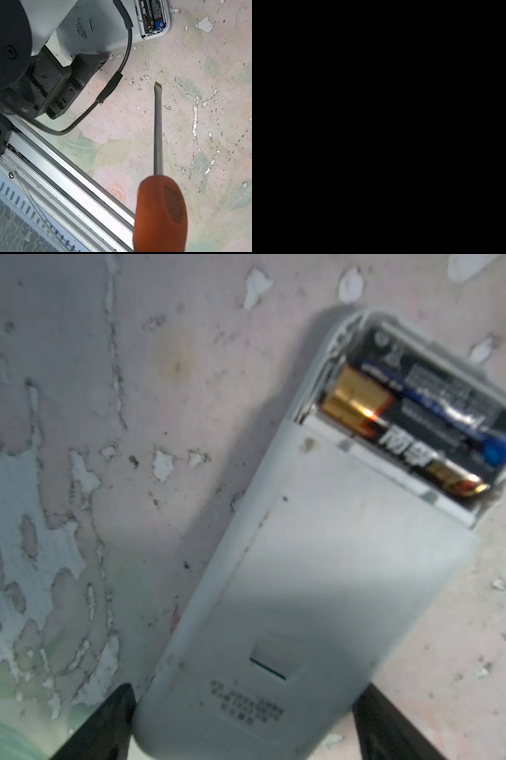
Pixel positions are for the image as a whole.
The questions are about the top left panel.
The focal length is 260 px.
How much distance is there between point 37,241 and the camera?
0.429 m

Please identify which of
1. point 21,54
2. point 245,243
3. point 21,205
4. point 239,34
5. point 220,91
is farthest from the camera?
point 21,205

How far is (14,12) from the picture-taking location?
122 mm

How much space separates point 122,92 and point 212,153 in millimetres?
123

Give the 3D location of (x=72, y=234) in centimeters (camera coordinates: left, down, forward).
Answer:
(7.5, 14.7, 39.6)

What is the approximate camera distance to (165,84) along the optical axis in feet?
0.935

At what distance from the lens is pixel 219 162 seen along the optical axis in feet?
0.913

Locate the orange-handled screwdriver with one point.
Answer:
(160, 219)

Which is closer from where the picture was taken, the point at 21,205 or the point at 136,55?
the point at 136,55

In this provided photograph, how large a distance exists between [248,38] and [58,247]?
37.6cm

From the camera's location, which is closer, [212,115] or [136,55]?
[212,115]

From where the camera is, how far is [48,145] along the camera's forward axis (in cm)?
38.0

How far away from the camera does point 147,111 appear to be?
0.301m

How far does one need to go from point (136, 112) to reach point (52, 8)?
15.3 centimetres

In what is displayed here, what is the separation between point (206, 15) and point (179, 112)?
0.323ft

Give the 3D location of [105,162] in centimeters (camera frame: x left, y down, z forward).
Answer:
(2.3, 4.4, 34.4)

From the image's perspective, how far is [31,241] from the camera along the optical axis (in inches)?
17.13

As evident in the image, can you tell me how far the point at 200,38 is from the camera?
258 millimetres
